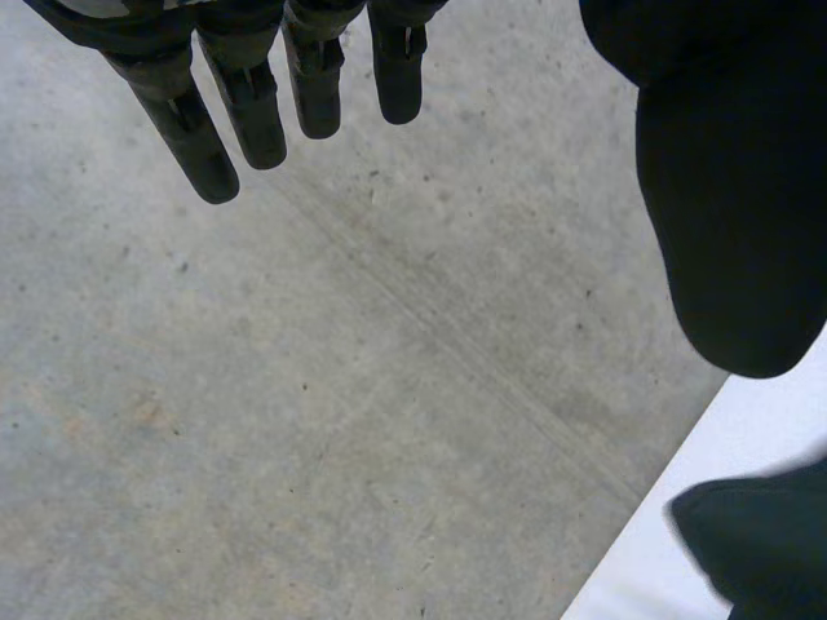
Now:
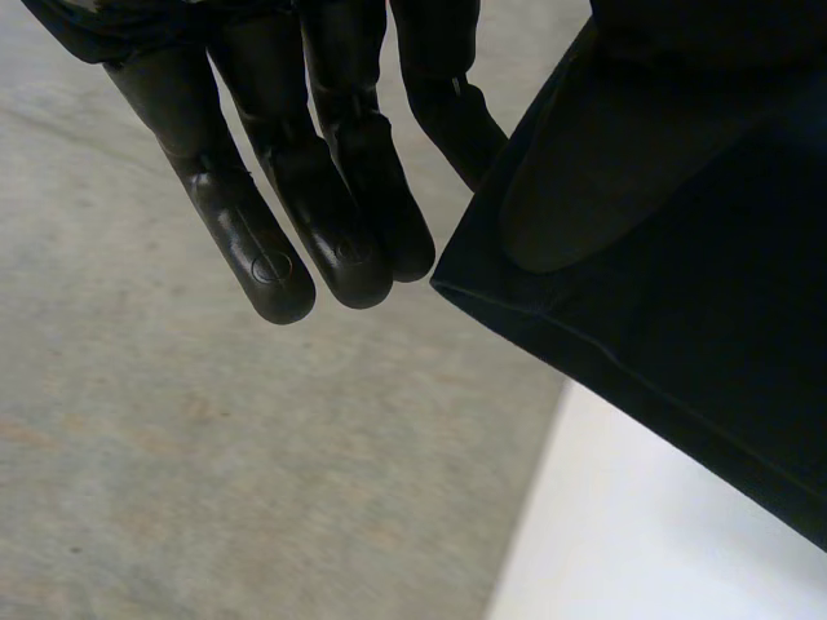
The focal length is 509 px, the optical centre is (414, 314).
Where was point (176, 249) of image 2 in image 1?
[206, 224]
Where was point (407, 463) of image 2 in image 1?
[369, 581]
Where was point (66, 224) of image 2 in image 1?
[103, 155]
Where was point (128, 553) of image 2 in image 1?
out of view
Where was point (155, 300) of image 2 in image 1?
[158, 270]
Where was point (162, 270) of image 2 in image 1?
[180, 240]
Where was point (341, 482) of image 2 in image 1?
[278, 575]
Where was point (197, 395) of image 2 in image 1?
[154, 397]
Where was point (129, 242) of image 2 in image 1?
[160, 198]
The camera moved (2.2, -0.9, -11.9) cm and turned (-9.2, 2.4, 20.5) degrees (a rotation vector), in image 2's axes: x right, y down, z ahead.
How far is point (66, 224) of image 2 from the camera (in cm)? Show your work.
In image 1: (103, 155)
Lens distortion: small
With the camera's turn undone = (103, 155) rotated by (9.2, -2.4, -20.5) degrees = (3, 192)
Disparity in x = 3 − 66 = -63 px
Pixels from centre = 3 − 414 = -411 px
Depth = (focal length × move right − pixels from centre × move ahead) / disparity = (509 × 2.2 − (-411) × (-11.9)) / (-63) = (1119.8 − 4890.9) / (-63) = -3771.1 / (-63) = 59.9 cm
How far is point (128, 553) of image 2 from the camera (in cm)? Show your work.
In image 1: out of view, so can't triangulate
Depth by eye ≈ 56.5 cm
